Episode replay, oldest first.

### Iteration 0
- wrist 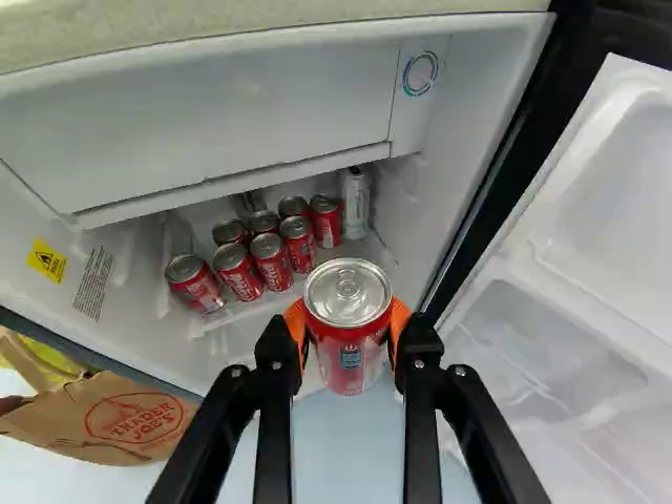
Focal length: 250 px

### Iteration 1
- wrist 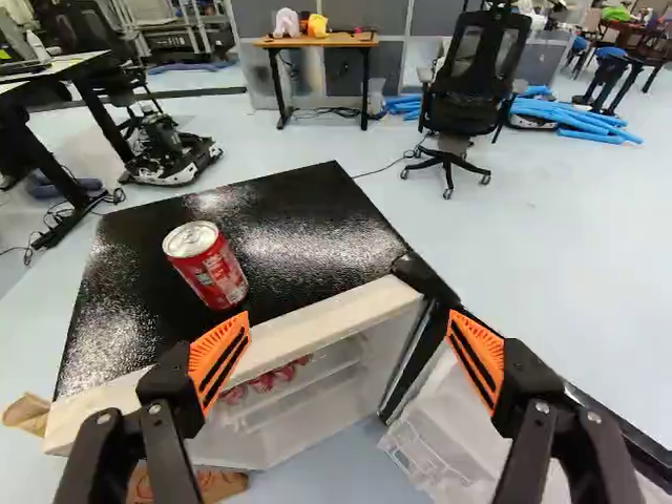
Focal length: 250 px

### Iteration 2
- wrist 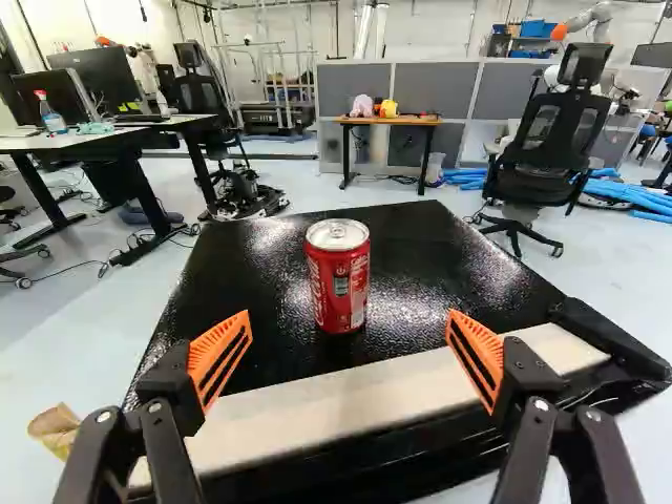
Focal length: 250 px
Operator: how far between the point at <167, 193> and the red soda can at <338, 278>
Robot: 337 cm.
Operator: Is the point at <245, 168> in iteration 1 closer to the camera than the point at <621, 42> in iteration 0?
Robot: No.
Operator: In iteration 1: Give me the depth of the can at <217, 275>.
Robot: 28 cm.
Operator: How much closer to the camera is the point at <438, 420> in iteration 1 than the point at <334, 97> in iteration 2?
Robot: 240 cm.
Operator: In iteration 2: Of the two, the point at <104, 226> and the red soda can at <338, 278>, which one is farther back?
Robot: The point at <104, 226>.
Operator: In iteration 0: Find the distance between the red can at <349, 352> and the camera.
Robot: 15 cm.
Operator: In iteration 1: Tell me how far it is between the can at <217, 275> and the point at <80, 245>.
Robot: 198 cm.
